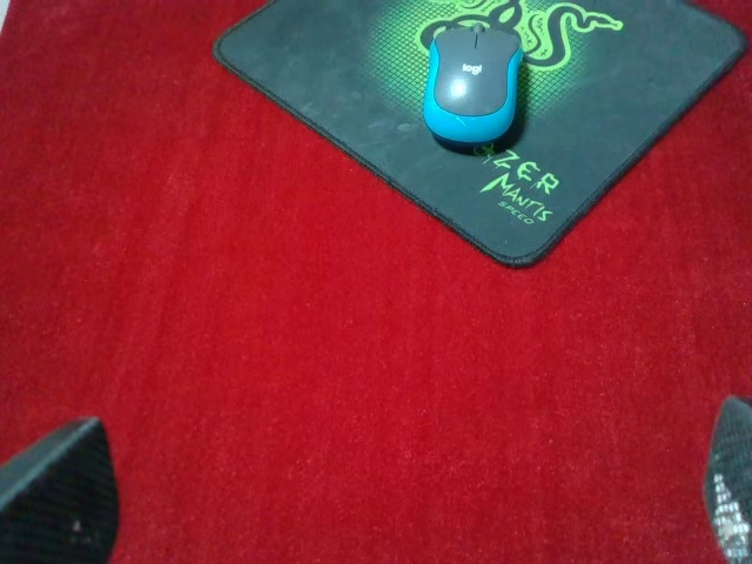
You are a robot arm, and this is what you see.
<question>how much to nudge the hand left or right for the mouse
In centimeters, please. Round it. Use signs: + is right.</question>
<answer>5</answer>
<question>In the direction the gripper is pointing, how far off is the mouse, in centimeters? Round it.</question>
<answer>33</answer>
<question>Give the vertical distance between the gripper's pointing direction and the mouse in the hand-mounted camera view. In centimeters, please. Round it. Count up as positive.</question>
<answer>2</answer>
